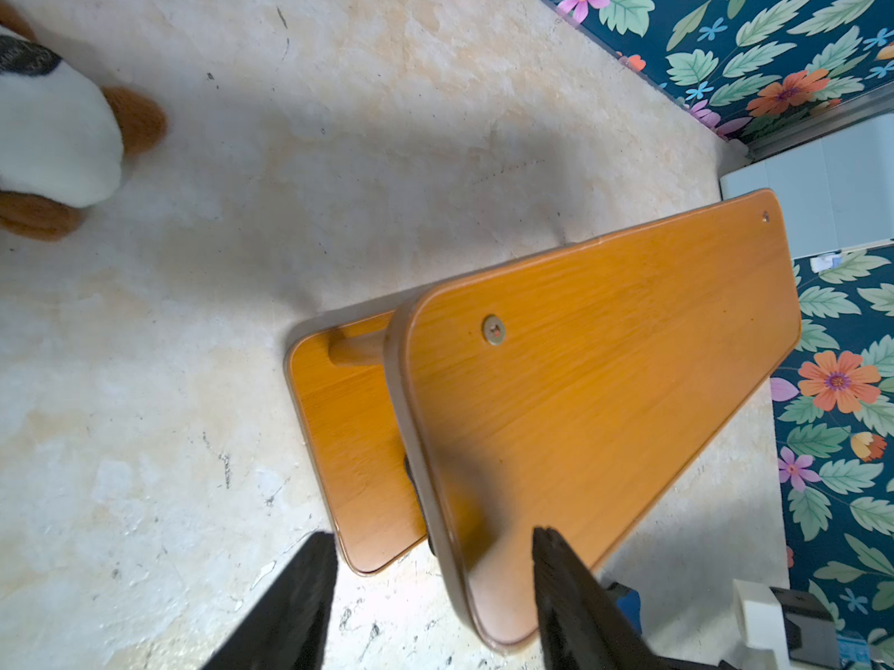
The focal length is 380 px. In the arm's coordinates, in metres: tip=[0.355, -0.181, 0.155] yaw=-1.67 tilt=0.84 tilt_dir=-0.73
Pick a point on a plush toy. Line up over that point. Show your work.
Plush toy: at (28, 136)
Going straight down, the gripper lands at: (441, 547)
Gap right in the picture ≈ -0.116 m
Gap up in the picture ≈ 0.126 m
Picture right, in the arm's axes = (cos(yaw), sin(yaw)) = (cos(-1.67), sin(-1.67)) = (-0.099, -0.995)
Picture up, in the arm's axes = (-sin(yaw), cos(yaw)) = (0.995, -0.099)
Move = gap right × picture right + gap up × picture up = -0.116 × (-0.099, -0.995) + 0.126 × (0.995, -0.099) = (0.137, 0.103) m
Target = tip + move = (0.355, -0.181) + (0.137, 0.103) = (0.492, -0.078) m
Length of the move = √(0.137² + 0.103²) = 0.171 m
Already lined up (within 0.02 m)? 0.171 ≥ 0.02, so no
